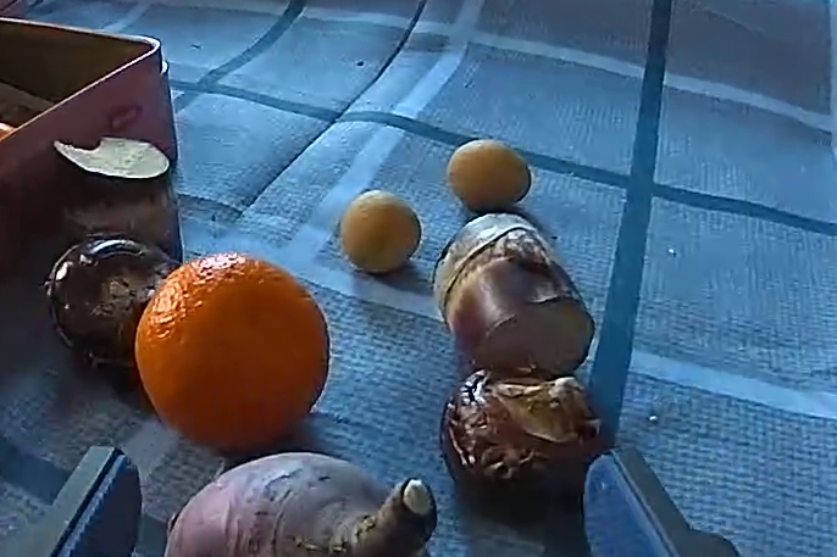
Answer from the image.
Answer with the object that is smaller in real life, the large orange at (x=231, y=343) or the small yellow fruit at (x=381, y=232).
small yellow fruit
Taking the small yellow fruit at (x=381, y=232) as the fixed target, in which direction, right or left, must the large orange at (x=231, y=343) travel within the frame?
right
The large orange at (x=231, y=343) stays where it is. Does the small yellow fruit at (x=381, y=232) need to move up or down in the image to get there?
down
